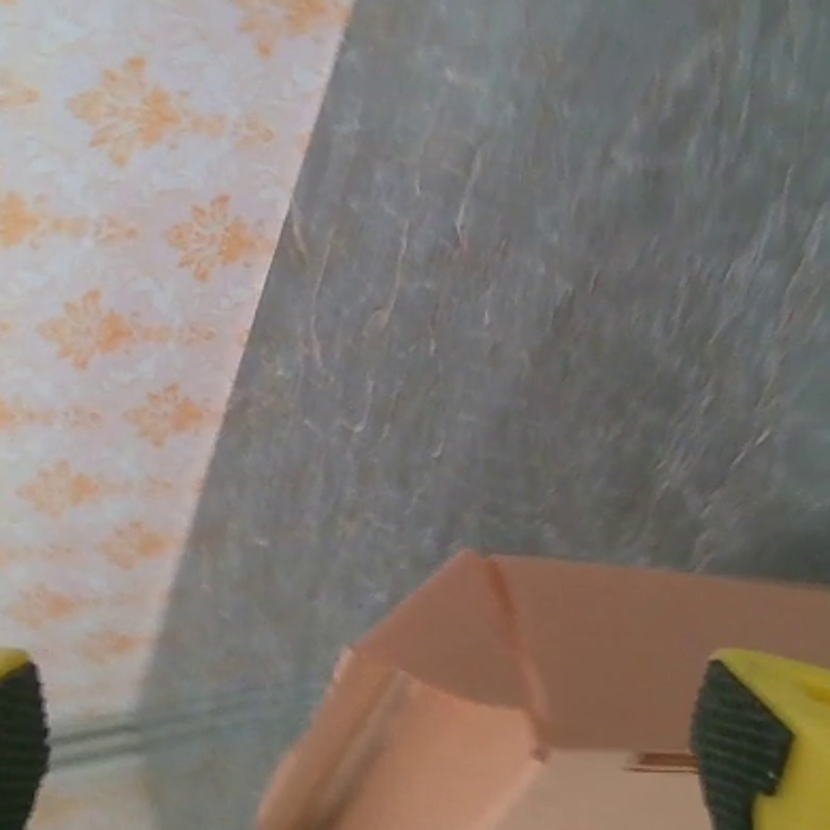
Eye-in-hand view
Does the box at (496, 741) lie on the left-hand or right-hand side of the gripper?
right

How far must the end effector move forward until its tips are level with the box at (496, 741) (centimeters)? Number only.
3.3

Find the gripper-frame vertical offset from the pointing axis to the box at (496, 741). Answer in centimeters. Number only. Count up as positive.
-4.7

